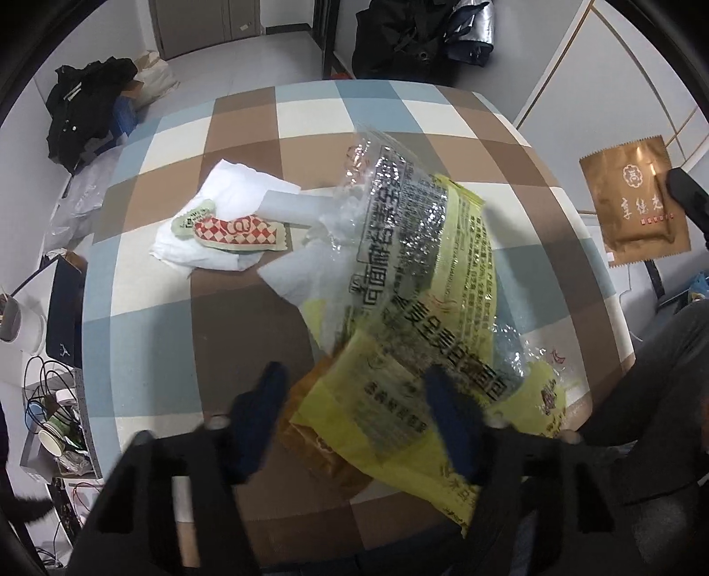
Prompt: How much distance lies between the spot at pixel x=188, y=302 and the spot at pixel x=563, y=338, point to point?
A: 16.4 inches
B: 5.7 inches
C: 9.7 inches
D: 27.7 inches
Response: C

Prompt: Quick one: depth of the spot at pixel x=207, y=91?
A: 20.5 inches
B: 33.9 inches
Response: B

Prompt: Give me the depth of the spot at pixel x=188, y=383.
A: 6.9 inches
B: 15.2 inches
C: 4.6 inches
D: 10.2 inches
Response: C

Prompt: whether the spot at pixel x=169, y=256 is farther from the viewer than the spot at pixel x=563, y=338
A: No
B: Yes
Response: A

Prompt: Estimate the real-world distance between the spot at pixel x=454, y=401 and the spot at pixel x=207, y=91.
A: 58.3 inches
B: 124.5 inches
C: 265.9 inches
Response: A

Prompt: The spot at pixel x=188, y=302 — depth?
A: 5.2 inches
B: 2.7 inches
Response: A

